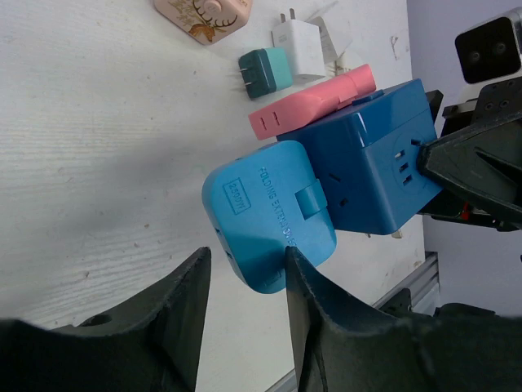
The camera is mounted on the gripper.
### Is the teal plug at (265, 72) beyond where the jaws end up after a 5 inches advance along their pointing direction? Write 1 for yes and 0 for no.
1

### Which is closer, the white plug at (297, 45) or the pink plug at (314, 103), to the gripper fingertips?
the pink plug

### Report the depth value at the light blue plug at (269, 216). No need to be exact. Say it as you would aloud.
six inches

